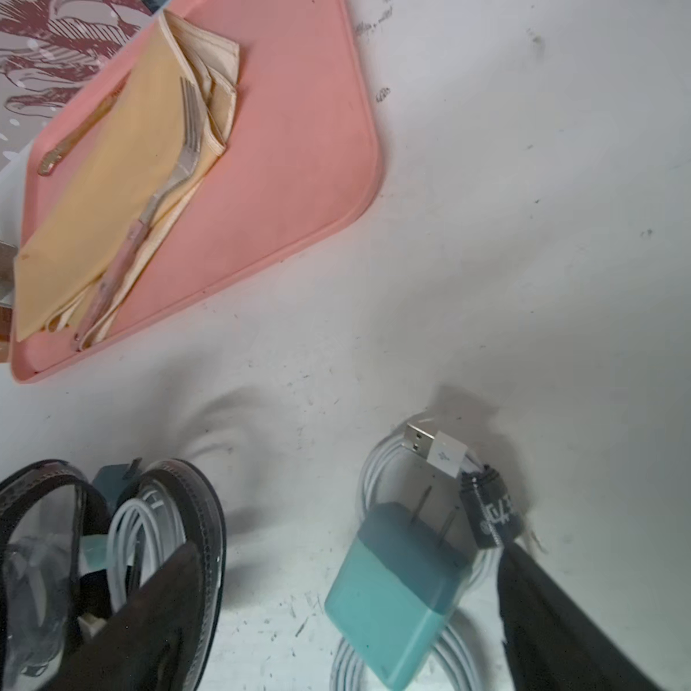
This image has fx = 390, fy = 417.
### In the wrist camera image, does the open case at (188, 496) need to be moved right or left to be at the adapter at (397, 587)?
right

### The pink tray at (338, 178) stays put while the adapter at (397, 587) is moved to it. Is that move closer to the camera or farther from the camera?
farther

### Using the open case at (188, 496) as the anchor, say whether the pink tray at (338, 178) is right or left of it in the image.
right

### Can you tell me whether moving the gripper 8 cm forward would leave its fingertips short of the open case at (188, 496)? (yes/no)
no

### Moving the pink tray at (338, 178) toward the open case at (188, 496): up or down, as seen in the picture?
down

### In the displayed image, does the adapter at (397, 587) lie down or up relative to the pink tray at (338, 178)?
down

